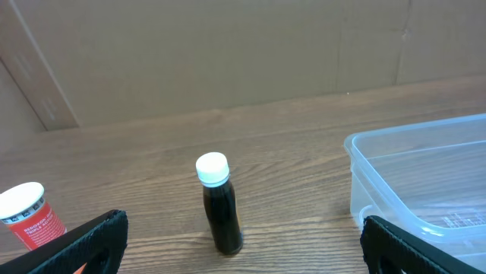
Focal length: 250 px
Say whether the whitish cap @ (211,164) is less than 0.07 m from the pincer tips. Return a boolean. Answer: false
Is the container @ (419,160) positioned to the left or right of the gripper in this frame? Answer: right
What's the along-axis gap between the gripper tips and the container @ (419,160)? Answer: about 17.5 cm
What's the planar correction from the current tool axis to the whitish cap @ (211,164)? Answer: 3.0 cm left / 5.2 cm down
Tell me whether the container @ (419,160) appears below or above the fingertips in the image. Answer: above
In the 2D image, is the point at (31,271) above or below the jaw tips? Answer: below
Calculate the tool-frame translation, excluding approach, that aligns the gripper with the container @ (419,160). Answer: 20.6 cm right / 7.8 cm down
